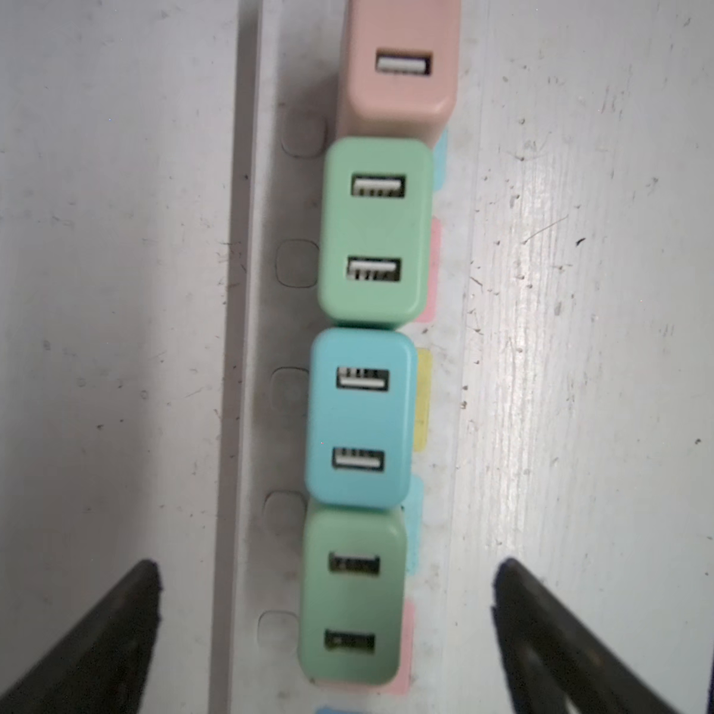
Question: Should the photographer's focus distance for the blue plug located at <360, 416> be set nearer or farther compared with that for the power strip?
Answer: nearer

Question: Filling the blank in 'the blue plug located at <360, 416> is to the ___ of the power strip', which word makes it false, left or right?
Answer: left

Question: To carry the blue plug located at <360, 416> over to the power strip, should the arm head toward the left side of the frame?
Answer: yes

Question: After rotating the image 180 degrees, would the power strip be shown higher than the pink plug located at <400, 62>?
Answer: yes

